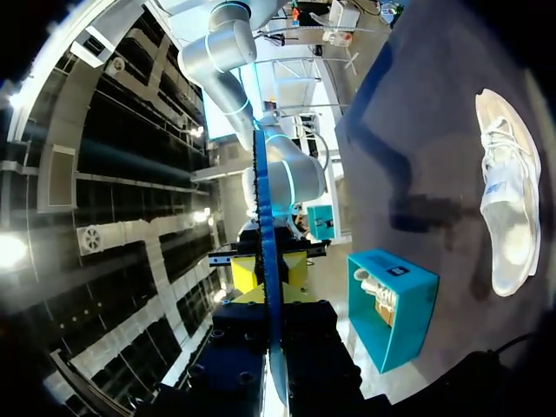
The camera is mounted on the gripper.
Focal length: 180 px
Relative to the camera, pixel x=360, y=76 sits at a depth of 154 centimetres.
Depth comparison of pixel x=360, y=115 and pixel x=360, y=349: the farther is pixel x=360, y=349.
Comparing pixel x=138, y=160 and pixel x=340, y=101, the smaller distance from the camera belongs to pixel x=340, y=101.
The distance from the camera to pixel x=184, y=84 is 571 centimetres.
The camera sees pixel x=407, y=139 at a depth of 37 centimetres.
The straight-line distance between pixel x=138, y=160 and pixel x=360, y=349 is 729 centimetres.
